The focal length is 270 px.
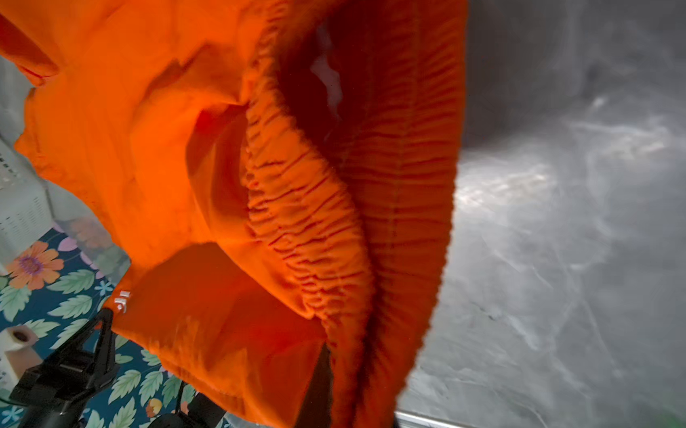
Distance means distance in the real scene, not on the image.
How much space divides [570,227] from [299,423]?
0.117m

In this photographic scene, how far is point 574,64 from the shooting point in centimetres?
8.2

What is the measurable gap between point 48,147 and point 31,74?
0.256ft

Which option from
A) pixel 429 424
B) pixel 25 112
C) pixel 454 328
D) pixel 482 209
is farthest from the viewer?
pixel 25 112

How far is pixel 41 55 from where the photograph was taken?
23.3cm

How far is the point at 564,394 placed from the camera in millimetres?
157

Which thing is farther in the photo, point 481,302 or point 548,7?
point 481,302

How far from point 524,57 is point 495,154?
33mm

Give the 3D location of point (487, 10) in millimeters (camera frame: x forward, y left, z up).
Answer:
(85, -47, 63)

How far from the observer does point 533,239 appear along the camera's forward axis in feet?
0.387

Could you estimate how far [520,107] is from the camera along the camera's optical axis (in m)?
0.095

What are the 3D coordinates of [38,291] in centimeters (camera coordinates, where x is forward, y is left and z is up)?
(61.8, 68.0, -15.9)

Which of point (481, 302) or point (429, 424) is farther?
point (429, 424)

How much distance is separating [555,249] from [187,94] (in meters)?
0.203

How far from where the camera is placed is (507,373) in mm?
170

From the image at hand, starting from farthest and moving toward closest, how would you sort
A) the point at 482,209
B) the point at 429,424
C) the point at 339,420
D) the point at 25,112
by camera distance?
the point at 25,112 > the point at 429,424 > the point at 482,209 > the point at 339,420

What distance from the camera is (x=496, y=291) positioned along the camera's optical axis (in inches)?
5.57

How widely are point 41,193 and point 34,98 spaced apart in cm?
29.3

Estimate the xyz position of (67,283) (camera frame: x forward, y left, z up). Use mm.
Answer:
(651, 650, -151)

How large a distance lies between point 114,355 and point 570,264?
0.539 meters

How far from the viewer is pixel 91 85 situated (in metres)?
0.208

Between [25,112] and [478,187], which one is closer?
[478,187]

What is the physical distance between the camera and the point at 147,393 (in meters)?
0.716
